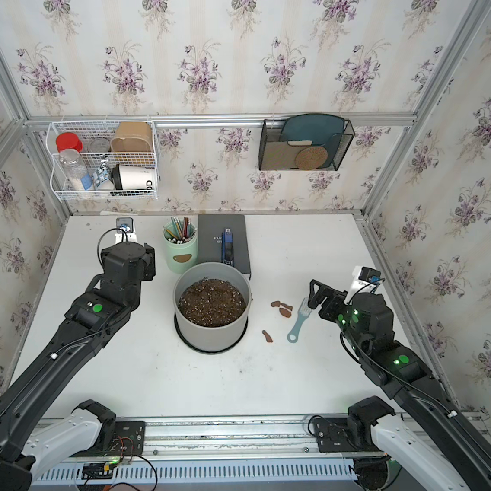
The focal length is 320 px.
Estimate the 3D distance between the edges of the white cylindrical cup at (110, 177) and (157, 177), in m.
0.137
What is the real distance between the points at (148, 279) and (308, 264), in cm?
61.7
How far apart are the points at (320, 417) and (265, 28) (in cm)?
97.7
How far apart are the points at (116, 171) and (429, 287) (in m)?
1.007
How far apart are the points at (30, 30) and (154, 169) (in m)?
0.453
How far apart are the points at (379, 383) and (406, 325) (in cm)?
51.5
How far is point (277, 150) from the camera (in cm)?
96.6
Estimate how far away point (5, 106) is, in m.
0.893
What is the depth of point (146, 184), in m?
0.953
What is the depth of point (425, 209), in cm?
98.7
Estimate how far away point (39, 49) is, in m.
0.831
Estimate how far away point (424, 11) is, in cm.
78.3
